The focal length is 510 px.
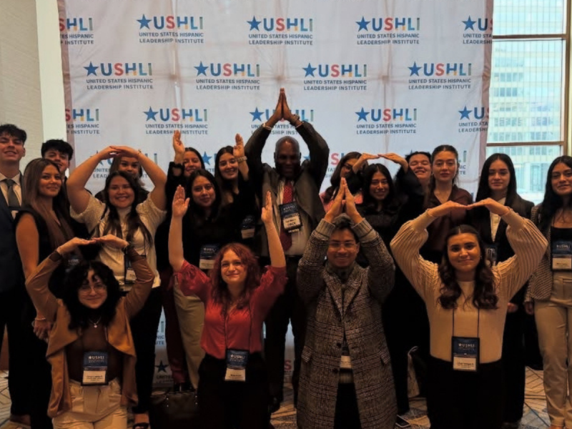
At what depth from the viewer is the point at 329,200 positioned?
11.4 ft

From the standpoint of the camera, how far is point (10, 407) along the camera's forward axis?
11.6 feet

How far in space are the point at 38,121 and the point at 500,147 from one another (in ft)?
15.9

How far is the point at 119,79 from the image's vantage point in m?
4.47

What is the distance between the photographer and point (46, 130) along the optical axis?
4.85m

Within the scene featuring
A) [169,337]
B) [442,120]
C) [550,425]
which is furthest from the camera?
[442,120]

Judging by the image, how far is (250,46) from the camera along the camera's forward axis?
452 centimetres

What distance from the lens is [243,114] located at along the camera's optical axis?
4.57m

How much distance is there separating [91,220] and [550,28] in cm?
533

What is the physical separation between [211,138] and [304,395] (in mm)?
2752

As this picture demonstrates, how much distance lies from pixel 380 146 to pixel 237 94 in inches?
53.8

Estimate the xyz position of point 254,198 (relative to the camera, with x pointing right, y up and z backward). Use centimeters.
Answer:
(-19, 10, -314)

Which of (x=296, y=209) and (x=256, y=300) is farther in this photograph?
(x=296, y=209)

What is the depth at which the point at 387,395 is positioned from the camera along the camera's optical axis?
2.44 metres

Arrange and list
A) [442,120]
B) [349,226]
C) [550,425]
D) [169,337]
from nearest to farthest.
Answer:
[349,226]
[550,425]
[169,337]
[442,120]

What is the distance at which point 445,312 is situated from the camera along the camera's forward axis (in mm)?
2273

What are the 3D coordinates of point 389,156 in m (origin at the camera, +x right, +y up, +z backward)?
(0.63, 0.35, -3.05)

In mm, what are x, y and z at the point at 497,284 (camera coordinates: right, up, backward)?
(980, -322, -2279)

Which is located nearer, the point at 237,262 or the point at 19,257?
the point at 237,262

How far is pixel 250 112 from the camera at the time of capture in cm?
458

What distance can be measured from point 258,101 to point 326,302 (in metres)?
2.63

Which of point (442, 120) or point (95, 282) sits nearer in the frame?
point (95, 282)

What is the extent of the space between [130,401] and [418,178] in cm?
213
